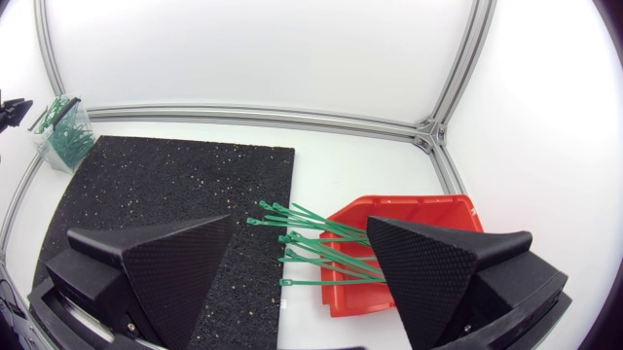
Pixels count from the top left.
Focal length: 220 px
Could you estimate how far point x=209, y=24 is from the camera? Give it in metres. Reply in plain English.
It's 0.386 m away.
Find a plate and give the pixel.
There isn't a plate in this view.
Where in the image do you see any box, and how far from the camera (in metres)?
x=427, y=202, 0.276 m
